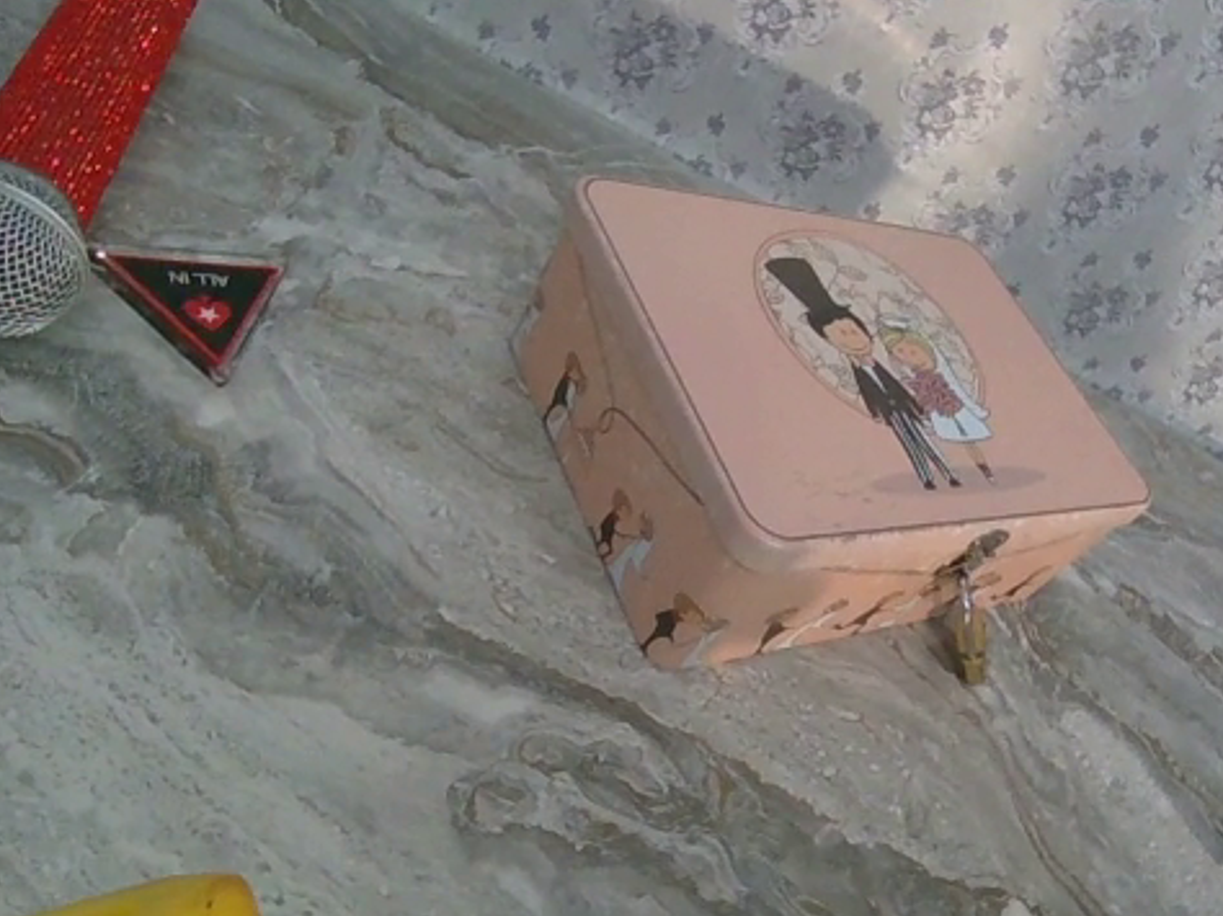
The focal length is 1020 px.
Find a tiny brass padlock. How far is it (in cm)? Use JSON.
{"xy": [968, 636], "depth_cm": 43.4}
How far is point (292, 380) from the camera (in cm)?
37.4
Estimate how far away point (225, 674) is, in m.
0.300
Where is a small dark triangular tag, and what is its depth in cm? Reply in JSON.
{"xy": [192, 300], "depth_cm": 36.2}
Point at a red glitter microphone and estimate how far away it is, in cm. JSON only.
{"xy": [68, 119], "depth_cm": 34.5}
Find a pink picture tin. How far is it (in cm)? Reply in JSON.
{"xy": [816, 419], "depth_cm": 37.3}
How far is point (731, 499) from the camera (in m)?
0.326
